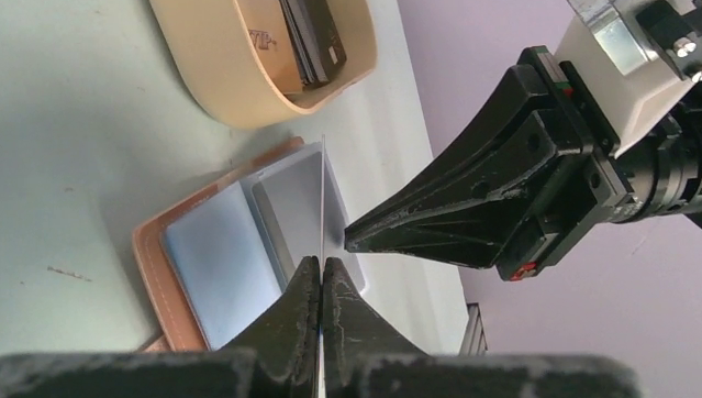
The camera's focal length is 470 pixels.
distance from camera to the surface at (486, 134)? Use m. That's 0.219 m.
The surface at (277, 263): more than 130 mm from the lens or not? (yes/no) yes
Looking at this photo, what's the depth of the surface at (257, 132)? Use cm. Depth: 26.0 cm.
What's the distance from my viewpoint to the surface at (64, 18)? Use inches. The depth is 6.3 in.
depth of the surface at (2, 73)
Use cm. That's 13.6 cm.
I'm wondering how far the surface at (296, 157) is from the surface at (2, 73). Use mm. Around 135 mm.
